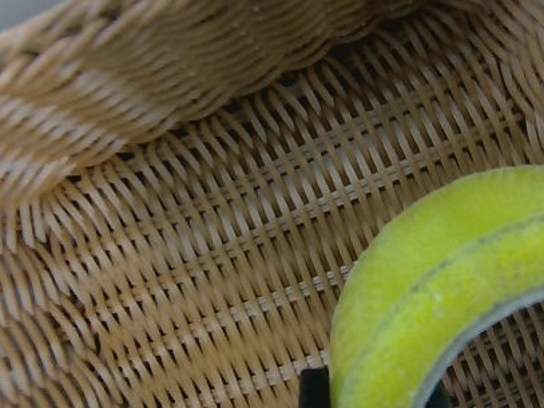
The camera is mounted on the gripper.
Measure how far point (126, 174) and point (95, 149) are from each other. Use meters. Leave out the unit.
0.015
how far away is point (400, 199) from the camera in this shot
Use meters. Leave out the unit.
0.222
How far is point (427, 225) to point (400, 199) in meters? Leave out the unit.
0.086
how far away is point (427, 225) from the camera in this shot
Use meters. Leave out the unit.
0.137
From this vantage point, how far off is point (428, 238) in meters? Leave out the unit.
0.132
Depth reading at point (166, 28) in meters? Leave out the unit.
0.174
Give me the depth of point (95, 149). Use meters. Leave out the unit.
0.221
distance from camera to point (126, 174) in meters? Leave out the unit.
0.229
